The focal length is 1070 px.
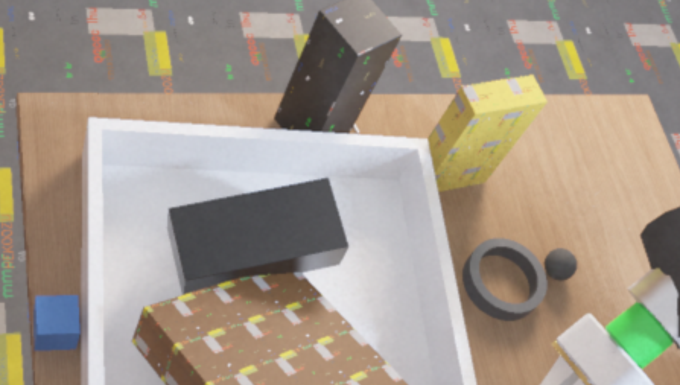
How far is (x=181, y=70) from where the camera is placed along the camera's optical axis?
2369mm

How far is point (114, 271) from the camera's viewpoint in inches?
45.58

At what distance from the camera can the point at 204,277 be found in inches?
42.98

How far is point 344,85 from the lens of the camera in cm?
119.0

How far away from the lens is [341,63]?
1.173m

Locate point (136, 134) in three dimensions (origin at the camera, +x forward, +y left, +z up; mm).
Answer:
(1178, 225, 64)

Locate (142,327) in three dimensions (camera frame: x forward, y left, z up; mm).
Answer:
(1045, 193, -132)

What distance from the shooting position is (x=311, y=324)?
1104mm

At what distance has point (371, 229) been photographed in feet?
4.218

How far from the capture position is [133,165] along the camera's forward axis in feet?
4.037
